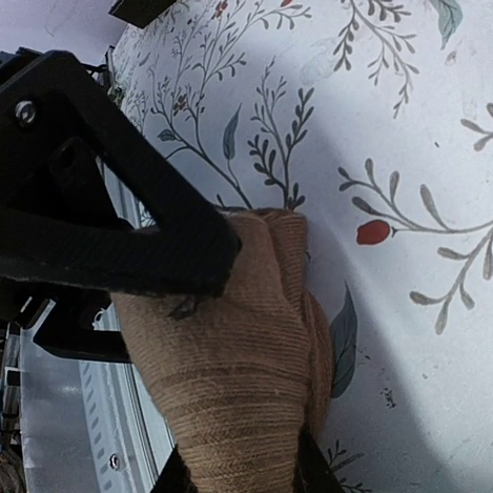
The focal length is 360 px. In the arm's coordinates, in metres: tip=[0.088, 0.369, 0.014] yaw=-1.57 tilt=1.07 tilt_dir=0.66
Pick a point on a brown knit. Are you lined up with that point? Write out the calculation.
Brown knit: pixel (237, 373)
Spot straight below the gripper: (279, 427)
Error right in the image: about 0.020 m (measured parallel to the ground, though from here the point appears left of the landing spot)
Error up in the image: about 0.019 m
Image right, in the arm's axes = (cos(yaw), sin(yaw)) = (cos(-1.57), sin(-1.57)) = (0.001, -1.000)
Image up, in the arm's axes = (-sin(yaw), cos(yaw)) = (1.000, 0.001)
Move = error right * image right + error up * image up = 0.020 * (0.001, -1.000) + 0.019 * (1.000, 0.001) = (0.019, -0.020) m
Target = tip + move = (0.088, 0.369) + (0.019, -0.020) = (0.107, 0.349) m
Length of the move = sqrt(0.019^2 + (-0.020)^2) = 0.028 m
Lined up (within 0.02 m)? 0.028 >= 0.02, so no
